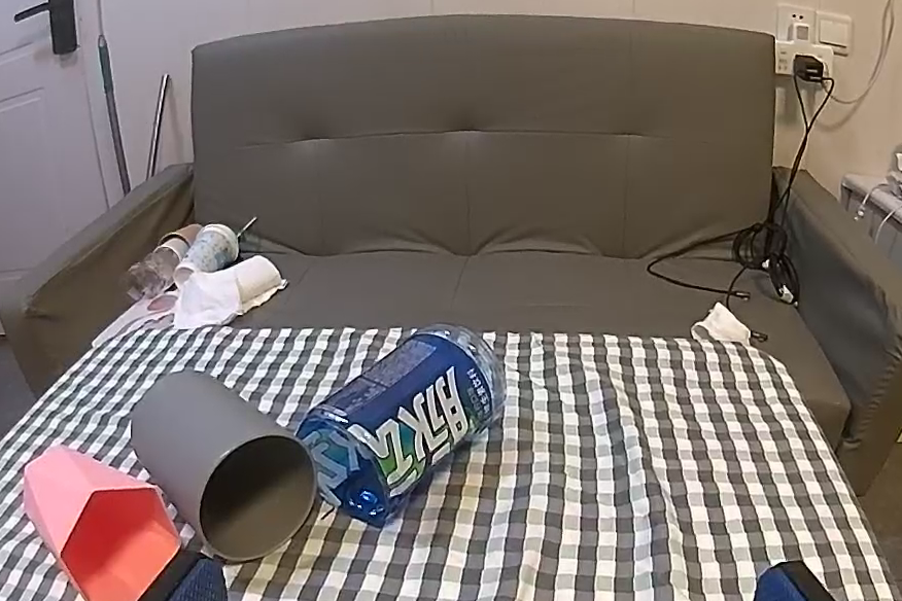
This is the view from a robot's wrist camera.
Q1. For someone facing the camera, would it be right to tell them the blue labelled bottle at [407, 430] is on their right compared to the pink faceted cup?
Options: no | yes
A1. no

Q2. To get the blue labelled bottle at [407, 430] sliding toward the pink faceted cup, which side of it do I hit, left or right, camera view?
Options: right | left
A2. right

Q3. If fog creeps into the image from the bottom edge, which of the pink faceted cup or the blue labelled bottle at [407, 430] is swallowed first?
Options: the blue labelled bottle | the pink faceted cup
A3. the pink faceted cup

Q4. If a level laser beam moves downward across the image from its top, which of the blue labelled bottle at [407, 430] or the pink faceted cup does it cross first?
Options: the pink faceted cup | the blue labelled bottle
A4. the blue labelled bottle

